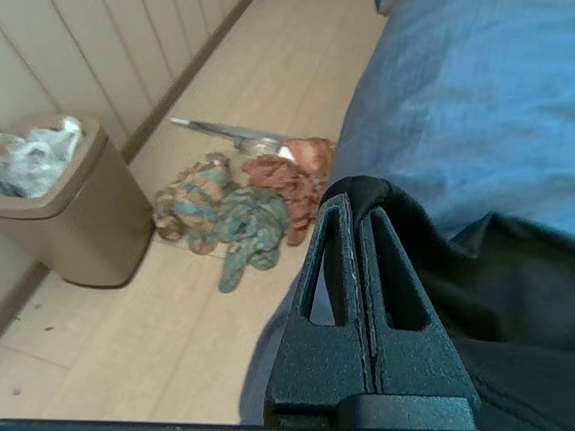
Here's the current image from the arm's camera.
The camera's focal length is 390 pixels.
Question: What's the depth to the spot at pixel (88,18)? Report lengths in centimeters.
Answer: about 90.8 cm

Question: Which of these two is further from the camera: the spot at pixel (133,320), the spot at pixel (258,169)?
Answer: the spot at pixel (258,169)

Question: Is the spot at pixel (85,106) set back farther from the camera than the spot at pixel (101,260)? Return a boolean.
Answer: true

